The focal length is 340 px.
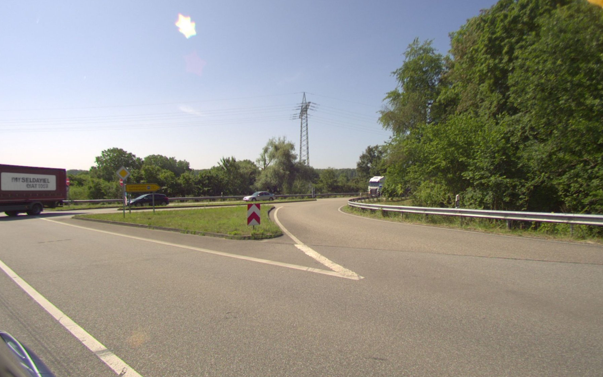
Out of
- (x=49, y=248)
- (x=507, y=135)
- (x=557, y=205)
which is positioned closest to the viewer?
(x=49, y=248)

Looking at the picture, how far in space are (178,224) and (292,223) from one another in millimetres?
5425

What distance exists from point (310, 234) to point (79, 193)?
65682mm

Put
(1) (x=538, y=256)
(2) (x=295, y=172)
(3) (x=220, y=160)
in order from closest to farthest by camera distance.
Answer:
(1) (x=538, y=256) < (3) (x=220, y=160) < (2) (x=295, y=172)

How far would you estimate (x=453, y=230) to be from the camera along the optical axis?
13323 mm

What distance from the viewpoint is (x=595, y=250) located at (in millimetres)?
8463

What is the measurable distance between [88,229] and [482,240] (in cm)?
1609

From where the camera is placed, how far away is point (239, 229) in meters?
12.4

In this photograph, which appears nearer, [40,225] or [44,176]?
[40,225]

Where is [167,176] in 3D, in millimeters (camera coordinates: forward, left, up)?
(53759, 21550, 1865)

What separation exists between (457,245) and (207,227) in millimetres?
9229

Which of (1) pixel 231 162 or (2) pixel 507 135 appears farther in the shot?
(1) pixel 231 162

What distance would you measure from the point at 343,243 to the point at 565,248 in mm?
5695

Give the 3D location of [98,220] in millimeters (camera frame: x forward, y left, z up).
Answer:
(18922, 11528, -1772)

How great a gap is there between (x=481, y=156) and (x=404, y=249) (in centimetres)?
1506

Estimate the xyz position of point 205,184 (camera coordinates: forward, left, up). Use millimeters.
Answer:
(57442, 16457, 681)

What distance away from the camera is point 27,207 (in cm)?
2498

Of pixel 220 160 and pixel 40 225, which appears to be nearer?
pixel 40 225

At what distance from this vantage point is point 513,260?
742cm

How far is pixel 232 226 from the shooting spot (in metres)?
13.4

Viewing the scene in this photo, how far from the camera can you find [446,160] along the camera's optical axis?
22.3 m

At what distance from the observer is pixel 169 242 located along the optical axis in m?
10.8

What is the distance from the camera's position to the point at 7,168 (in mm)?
23490
